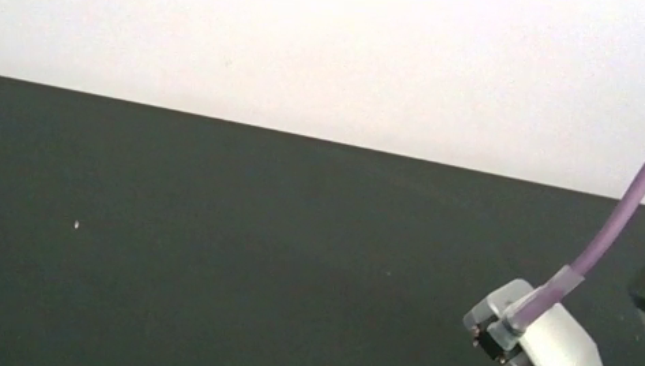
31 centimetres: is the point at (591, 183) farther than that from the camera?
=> Yep
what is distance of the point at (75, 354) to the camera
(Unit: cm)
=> Looks like 37.1 centimetres.
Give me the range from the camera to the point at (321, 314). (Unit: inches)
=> Close to 18.3 inches.
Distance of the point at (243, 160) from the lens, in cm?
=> Somewhere near 58.9 centimetres.
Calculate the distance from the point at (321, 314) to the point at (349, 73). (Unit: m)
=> Just about 0.277 metres.
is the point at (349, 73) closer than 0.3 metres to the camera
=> Nope
